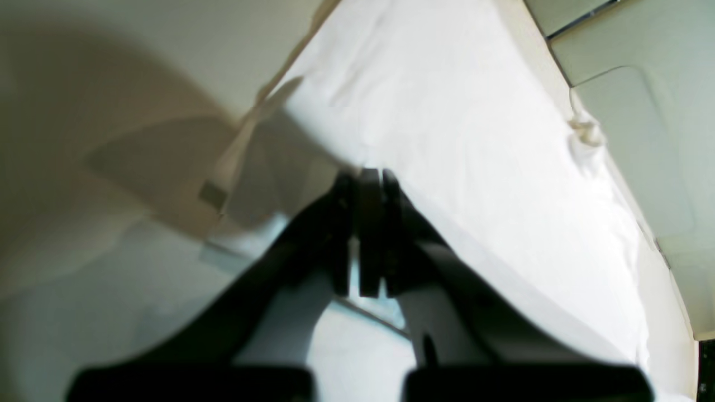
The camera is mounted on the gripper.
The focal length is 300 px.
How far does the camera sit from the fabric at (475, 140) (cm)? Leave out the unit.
29.0

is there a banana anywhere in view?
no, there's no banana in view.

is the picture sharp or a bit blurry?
it's a bit blurry overall.

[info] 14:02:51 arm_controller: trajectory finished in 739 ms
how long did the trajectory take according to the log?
it took 739 ms.

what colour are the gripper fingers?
black

